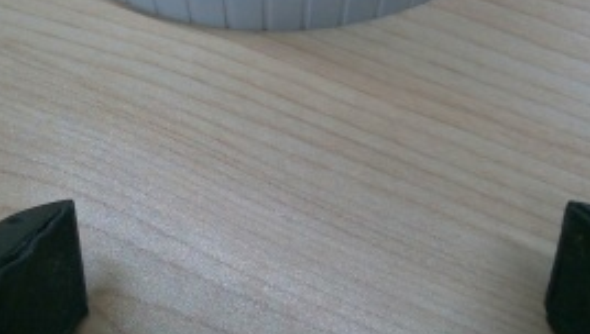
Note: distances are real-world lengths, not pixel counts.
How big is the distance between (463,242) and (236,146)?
0.054 m

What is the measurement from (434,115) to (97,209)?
0.081 m

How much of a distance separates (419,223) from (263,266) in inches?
1.37

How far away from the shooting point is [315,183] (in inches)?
4.24

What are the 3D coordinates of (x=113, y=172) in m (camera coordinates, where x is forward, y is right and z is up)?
(0.107, -0.041, -0.001)

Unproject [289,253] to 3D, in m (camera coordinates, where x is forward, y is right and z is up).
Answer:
(0.099, -0.001, -0.018)

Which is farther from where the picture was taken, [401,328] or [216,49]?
[216,49]

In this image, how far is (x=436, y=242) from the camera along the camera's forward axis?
0.102 meters

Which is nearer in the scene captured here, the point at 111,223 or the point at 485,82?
the point at 111,223

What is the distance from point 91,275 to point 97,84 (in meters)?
0.050

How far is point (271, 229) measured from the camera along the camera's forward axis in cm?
10.2

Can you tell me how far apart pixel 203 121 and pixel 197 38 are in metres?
0.027

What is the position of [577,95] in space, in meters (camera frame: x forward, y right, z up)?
(0.123, 0.070, 0.018)

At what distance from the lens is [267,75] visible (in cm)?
12.2

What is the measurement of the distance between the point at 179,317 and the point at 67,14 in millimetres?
91

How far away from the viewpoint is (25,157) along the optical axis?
0.108m

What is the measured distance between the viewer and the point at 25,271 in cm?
6.3

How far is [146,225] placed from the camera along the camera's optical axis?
0.101 m

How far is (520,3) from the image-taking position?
13.8 cm

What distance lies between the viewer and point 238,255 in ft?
0.324

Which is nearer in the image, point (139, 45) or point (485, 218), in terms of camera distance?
point (485, 218)
